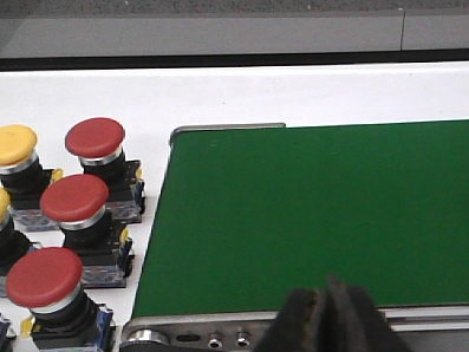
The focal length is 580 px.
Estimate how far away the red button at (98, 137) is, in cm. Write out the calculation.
Actual size ≈ 3.7 cm
Endpoints: (65, 137), (123, 137)
Size in the image = 123 - 65 = 58 px
Depth = focal length * actual size / size in the image = 580 * 3.7 / 58 = 37.0 cm
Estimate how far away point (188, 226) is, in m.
0.336
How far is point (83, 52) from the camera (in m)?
0.581
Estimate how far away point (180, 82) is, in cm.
56.6
